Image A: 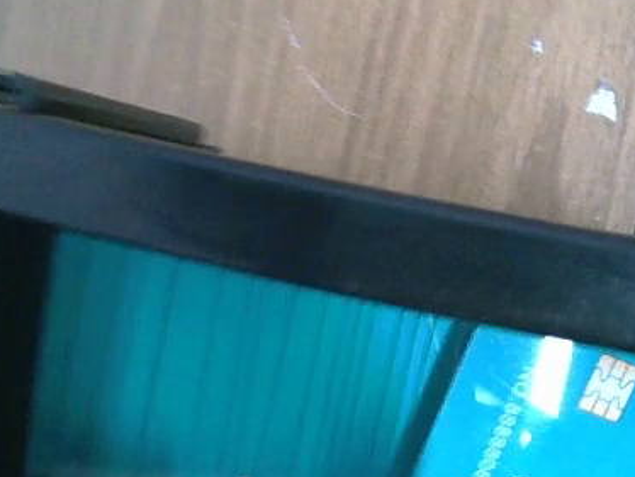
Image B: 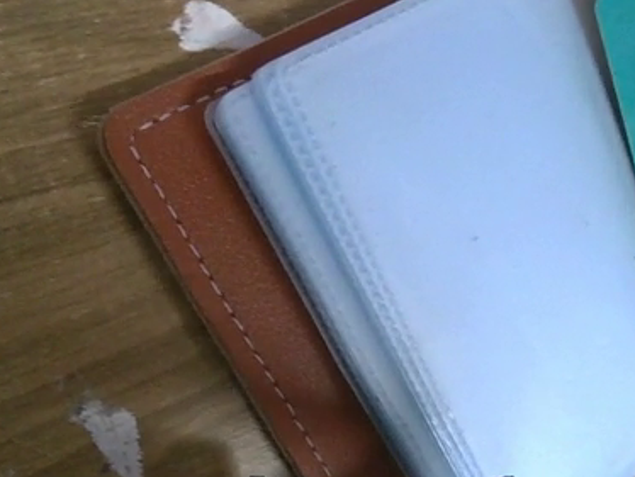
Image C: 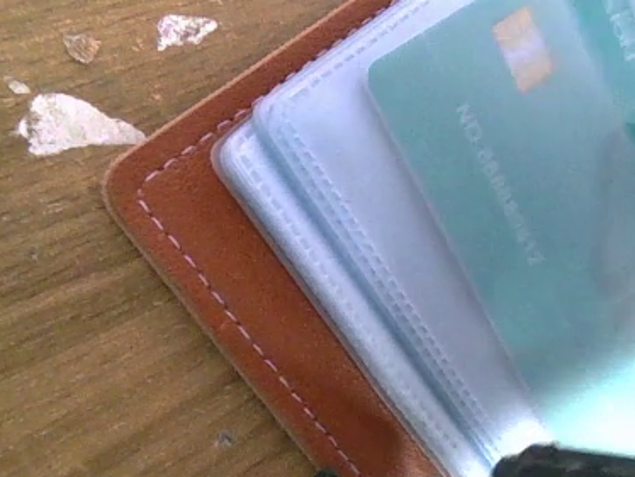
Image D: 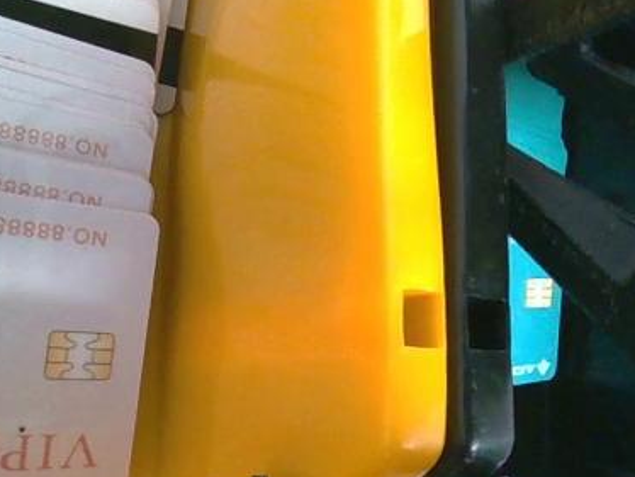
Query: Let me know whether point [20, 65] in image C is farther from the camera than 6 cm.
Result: yep
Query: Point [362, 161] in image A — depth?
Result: Point [362, 161] in image A lies at roughly 13.7 cm from the camera.
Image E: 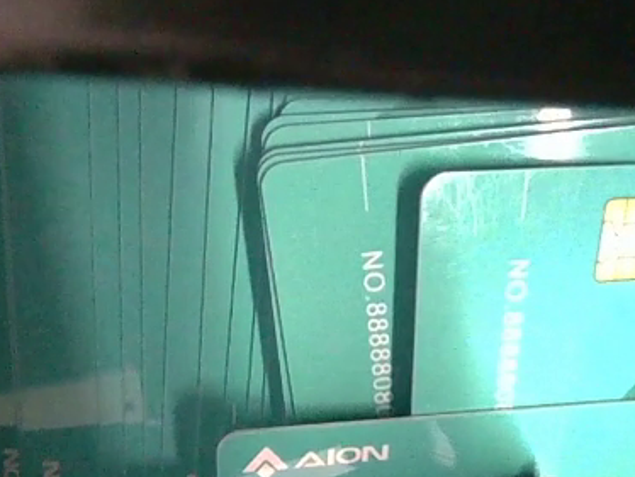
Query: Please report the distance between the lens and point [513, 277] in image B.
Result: Seen from the camera, point [513, 277] in image B lies at a depth of 10.6 cm.
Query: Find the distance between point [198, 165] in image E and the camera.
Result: Point [198, 165] in image E appears at a camera distance of 8.6 cm.
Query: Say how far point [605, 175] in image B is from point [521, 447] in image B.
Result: Point [605, 175] in image B and point [521, 447] in image B sit about 5.0 cm from each other.
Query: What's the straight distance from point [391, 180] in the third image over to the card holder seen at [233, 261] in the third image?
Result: Between point [391, 180] in the third image and the card holder seen at [233, 261] in the third image, the distance is 2.4 cm.
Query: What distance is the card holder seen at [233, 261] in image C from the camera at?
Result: The photo places the card holder seen at [233, 261] in image C at a depth of 8.8 cm.
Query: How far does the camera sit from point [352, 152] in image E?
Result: The distance between the lens and point [352, 152] in image E is 7.5 cm.
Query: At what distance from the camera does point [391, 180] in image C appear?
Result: From the look of it, point [391, 180] in image C is 9.2 cm from the camera.
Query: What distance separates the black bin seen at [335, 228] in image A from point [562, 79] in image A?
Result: From the black bin seen at [335, 228] in image A to point [562, 79] in image A it is 8.7 cm.
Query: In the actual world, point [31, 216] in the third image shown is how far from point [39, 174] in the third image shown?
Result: Between point [31, 216] in the third image shown and point [39, 174] in the third image shown, the distance is 0.5 cm.
